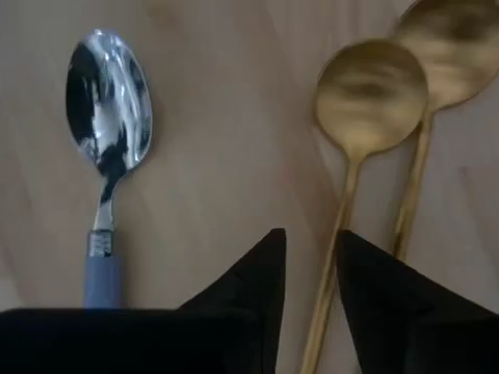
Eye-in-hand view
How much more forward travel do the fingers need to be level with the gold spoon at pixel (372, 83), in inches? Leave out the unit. 1.5
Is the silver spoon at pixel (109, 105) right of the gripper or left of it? left
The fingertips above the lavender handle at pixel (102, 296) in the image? yes
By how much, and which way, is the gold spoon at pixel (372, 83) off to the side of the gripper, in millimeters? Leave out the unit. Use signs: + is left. -23
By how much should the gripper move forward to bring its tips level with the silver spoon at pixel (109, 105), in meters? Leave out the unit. 0.033
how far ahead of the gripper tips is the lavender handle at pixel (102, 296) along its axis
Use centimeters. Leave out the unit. 1.5
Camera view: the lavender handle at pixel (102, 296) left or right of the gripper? left
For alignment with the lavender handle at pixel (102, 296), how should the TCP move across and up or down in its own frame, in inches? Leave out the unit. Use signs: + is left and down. (3.3, 1.2)
